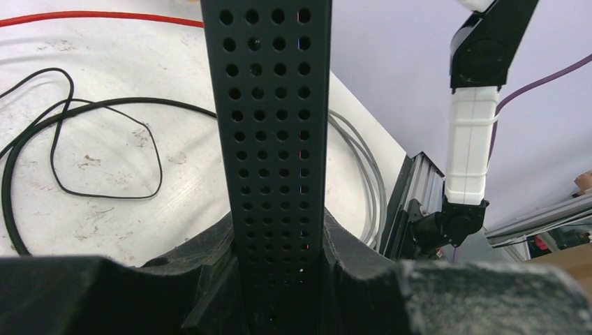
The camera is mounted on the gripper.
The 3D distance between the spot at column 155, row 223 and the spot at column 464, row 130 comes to 41cm.
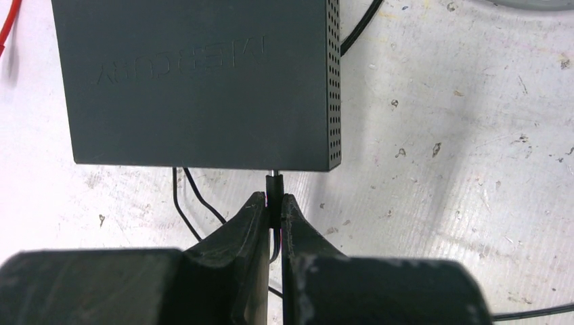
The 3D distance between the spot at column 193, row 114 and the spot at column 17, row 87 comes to 30cm.
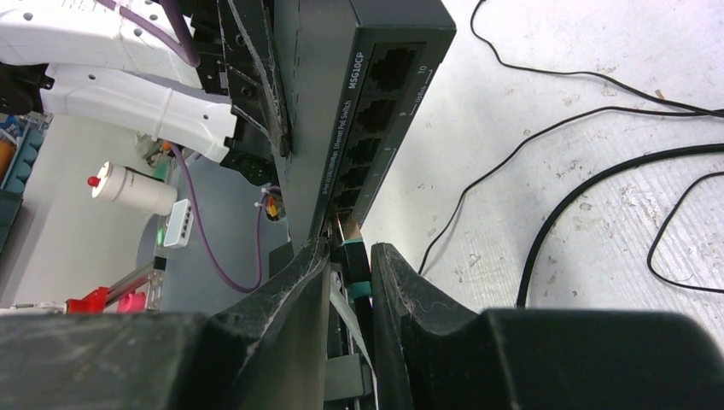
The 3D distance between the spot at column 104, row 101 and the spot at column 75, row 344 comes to 47cm.
